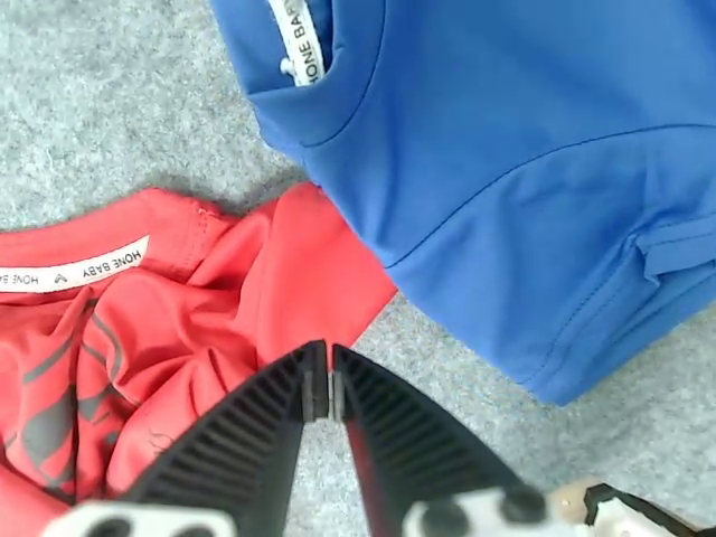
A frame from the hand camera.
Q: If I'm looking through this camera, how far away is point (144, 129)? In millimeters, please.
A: 198mm.
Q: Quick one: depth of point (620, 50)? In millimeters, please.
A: 181mm.
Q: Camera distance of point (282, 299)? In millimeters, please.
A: 189mm.
